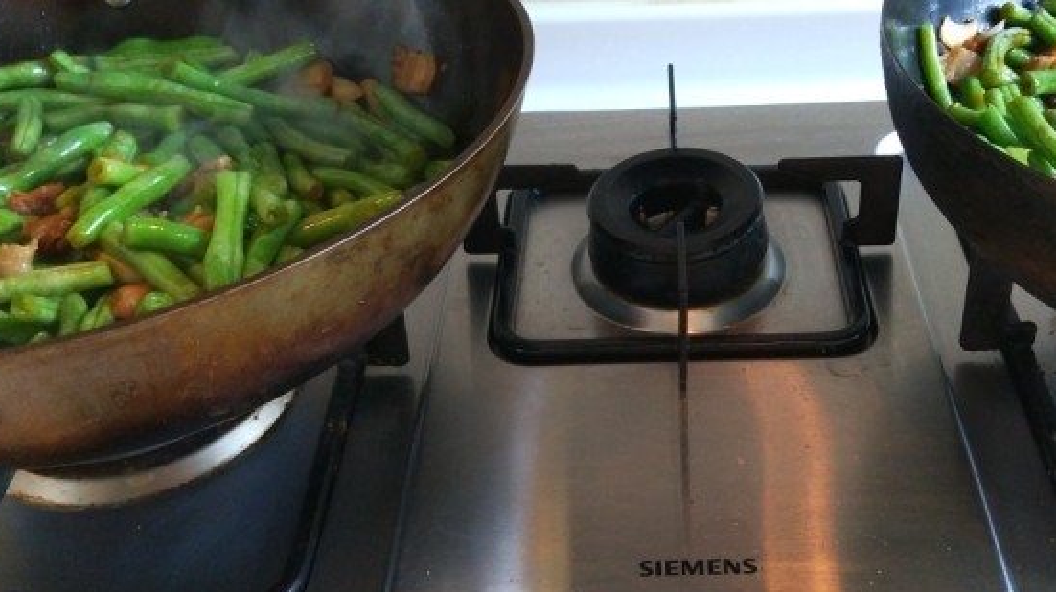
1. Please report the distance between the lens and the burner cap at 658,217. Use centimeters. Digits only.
69.3
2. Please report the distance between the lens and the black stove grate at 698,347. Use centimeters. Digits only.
64.7
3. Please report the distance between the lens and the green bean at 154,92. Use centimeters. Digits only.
67.5
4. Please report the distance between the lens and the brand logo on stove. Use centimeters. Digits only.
56.5
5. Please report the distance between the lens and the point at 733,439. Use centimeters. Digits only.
61.4
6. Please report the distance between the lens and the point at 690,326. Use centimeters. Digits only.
65.8
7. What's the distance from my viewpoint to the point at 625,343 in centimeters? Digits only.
65.1
